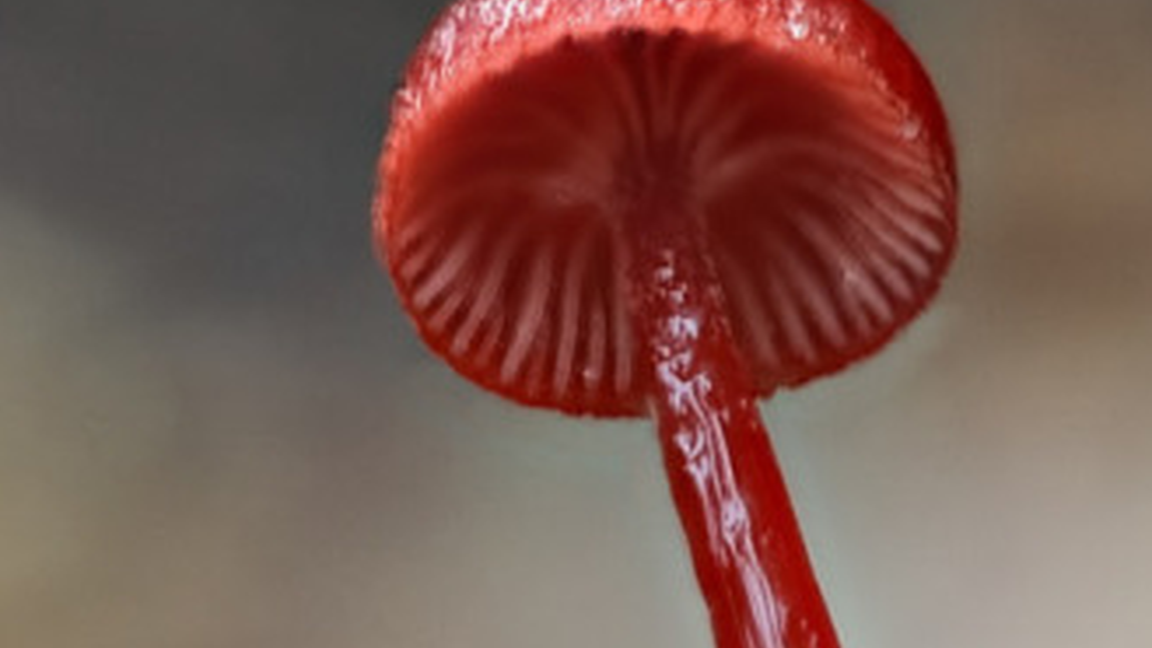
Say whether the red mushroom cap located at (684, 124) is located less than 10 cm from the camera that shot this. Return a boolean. True
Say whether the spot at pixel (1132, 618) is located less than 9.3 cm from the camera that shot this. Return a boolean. True
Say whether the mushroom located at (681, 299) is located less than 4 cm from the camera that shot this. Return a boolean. False
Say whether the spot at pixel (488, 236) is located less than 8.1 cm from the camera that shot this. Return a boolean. True
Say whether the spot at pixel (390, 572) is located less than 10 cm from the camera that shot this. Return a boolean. True
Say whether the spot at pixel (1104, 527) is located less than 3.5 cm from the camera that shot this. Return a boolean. False
